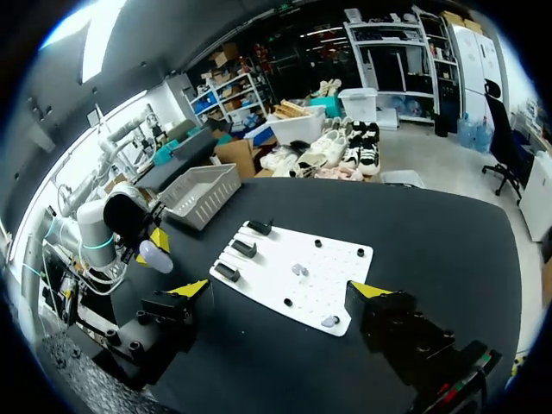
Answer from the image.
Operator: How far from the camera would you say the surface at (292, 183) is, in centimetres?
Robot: around 51.4 centimetres
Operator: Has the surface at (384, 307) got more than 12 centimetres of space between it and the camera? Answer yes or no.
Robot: no
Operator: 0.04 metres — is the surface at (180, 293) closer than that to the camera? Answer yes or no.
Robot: no
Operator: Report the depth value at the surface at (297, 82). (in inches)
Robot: around 117.3 inches
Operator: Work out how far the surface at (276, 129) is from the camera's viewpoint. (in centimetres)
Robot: around 126.3 centimetres
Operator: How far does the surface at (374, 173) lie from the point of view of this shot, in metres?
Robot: around 0.778 metres
